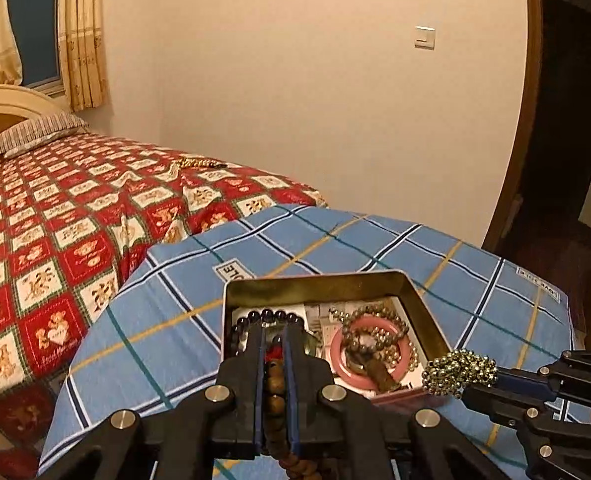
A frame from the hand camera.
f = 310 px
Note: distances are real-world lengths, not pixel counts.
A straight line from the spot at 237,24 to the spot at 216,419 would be 186.4 centimeters long.
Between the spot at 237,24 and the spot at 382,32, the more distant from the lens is the spot at 237,24.
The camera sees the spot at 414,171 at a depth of 126.3 centimeters.
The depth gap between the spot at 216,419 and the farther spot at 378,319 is 22.4 centimeters.
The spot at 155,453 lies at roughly 5.9 centimeters from the camera.
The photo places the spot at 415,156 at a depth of 123.0 centimeters.
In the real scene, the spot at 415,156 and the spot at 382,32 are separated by 57.0 centimeters, point to point.
